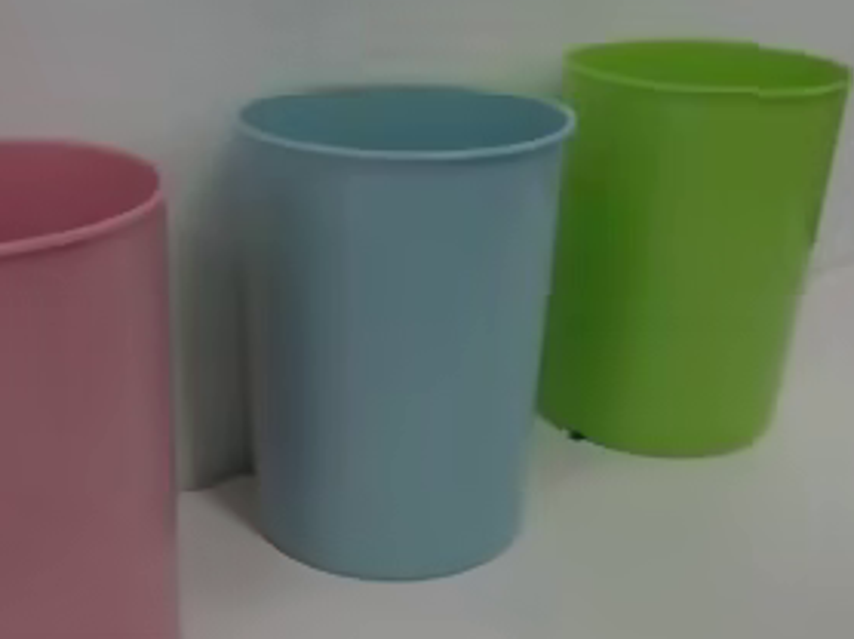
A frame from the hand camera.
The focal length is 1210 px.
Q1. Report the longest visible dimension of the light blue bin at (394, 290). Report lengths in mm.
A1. Approx. 263 millimeters

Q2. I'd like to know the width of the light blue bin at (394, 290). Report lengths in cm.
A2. Approx. 14.7 centimeters

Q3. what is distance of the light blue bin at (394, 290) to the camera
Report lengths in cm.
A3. Approx. 55.3 centimeters

